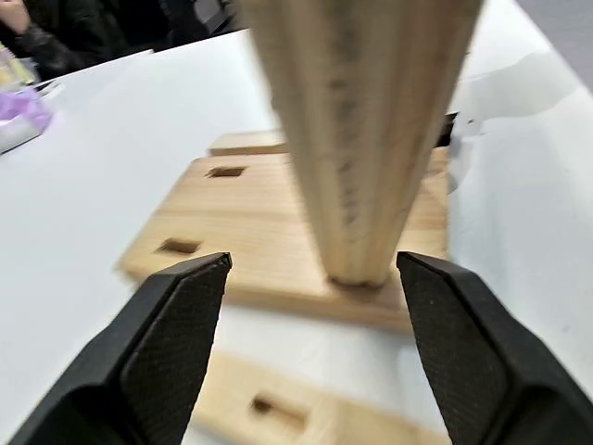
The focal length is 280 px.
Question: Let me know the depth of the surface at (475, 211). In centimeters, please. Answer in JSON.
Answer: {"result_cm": 20.1}

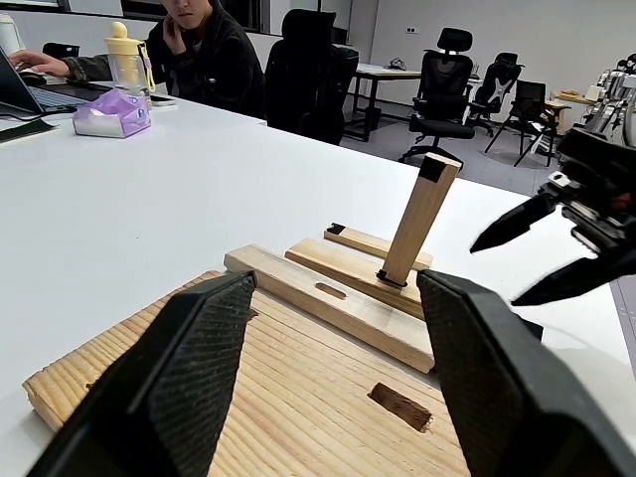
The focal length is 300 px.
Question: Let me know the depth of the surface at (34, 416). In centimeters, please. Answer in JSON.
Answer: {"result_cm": 17.7}

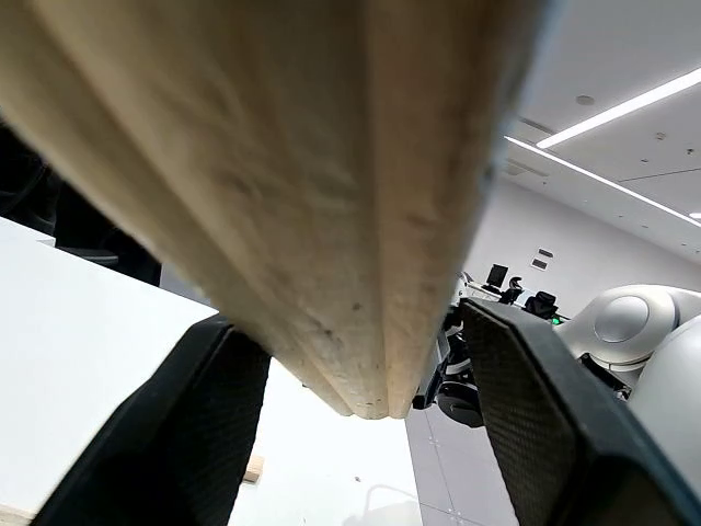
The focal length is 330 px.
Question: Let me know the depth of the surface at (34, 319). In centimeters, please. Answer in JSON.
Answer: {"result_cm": 43.3}

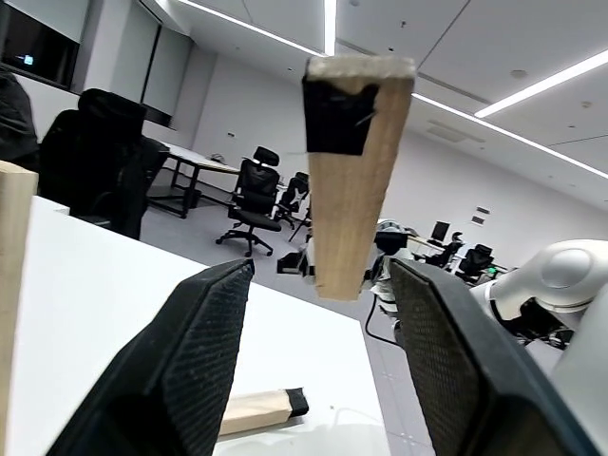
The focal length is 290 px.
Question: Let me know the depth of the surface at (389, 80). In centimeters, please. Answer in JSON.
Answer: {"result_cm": 7.5}

